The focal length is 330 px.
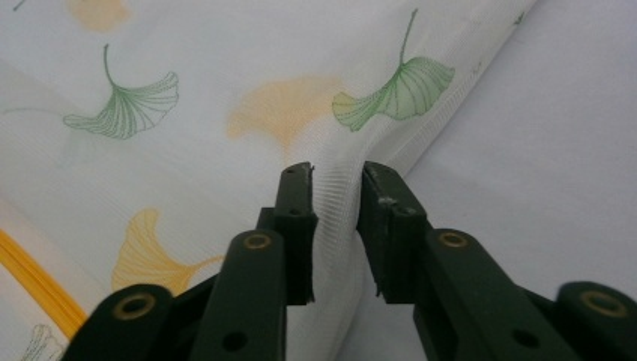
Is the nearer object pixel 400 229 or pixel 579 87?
pixel 400 229

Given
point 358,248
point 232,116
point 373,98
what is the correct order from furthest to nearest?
point 232,116, point 373,98, point 358,248

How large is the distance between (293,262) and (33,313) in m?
0.131

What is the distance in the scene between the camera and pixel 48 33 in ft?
0.631

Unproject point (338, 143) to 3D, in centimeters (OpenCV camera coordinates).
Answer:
(0.7, -1.3, 11.3)

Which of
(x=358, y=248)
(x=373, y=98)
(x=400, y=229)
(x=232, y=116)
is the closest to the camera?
(x=400, y=229)

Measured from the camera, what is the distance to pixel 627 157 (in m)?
0.112

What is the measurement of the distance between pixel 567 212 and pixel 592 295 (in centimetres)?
6.5

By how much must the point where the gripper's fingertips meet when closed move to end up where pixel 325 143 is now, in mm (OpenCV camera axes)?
(-6, -19, 4)

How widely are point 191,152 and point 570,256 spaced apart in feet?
0.490

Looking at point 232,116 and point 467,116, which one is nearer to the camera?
point 467,116

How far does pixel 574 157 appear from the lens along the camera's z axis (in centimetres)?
11.6

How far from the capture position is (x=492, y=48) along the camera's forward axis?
123 millimetres

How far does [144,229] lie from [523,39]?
177 mm

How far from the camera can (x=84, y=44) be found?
18.4 centimetres

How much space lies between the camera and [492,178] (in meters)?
0.119

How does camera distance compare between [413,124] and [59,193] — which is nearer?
[413,124]

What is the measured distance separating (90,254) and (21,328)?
0.038m

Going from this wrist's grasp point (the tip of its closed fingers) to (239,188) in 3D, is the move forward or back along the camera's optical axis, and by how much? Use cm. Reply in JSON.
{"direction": "forward", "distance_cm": 2.4}

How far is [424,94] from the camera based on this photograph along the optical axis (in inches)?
4.68

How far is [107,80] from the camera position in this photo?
0.561ft

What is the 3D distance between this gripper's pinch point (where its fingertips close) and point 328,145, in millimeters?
20

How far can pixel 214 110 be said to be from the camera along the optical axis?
15.2cm

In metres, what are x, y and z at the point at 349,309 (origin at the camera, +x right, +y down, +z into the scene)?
(0.009, 0.037, 0.094)

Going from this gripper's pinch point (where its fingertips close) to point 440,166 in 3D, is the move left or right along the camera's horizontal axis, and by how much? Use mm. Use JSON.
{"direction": "right", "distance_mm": 38}

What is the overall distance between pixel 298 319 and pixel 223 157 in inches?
3.09

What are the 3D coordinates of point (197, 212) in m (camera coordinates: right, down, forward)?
(-0.050, 0.014, 0.136)
